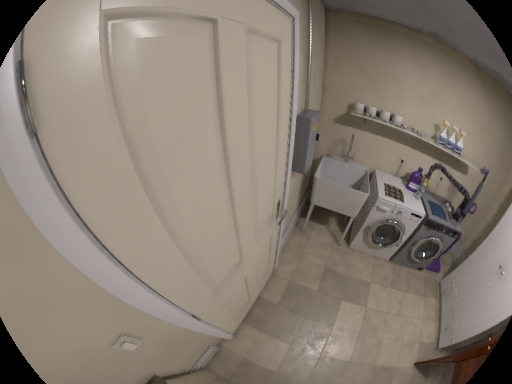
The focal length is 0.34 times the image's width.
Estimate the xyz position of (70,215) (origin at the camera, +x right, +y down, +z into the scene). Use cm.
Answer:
(-23.3, 2.9, 12.2)

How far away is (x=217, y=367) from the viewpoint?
2.932 ft

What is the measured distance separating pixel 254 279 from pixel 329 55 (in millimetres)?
2163

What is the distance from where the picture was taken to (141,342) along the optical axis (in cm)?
32.8

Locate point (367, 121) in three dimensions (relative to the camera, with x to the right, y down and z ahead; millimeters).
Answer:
(1203, -761, 1472)

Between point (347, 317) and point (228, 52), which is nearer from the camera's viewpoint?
point (228, 52)

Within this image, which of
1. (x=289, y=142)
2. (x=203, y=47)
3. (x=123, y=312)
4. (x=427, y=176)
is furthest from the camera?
(x=427, y=176)

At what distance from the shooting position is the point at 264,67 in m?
0.421

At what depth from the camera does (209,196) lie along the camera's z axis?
40.8 cm

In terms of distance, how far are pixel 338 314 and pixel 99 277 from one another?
184.5cm

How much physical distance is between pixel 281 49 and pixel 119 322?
99.2cm

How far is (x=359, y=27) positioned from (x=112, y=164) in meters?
2.115

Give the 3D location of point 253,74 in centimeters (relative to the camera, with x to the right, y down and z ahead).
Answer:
(-0.7, -32.2, 39.4)

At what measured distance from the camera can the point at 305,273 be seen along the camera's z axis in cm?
164.6

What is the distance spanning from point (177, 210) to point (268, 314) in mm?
1519

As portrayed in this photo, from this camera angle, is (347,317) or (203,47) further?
(347,317)

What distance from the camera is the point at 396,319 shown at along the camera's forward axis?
3.345ft

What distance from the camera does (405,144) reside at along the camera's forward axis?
4.385ft

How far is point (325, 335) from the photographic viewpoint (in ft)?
3.599

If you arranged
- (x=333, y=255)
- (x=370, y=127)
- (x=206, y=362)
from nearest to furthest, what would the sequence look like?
(x=206, y=362)
(x=370, y=127)
(x=333, y=255)

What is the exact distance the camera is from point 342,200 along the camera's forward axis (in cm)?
150.7

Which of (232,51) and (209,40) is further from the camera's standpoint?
(232,51)

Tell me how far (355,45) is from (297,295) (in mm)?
2581
